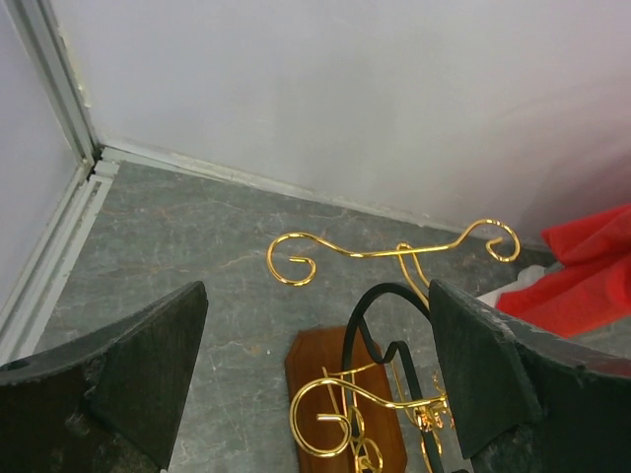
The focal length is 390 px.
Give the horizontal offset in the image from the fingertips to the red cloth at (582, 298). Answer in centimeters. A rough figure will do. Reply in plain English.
The TCP must translate sideways to align with the red cloth, by 32 centimetres right.
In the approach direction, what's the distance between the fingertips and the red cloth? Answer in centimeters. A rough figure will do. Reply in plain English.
Measured along the approach axis, the fingertips are short of the red cloth by 15 centimetres.
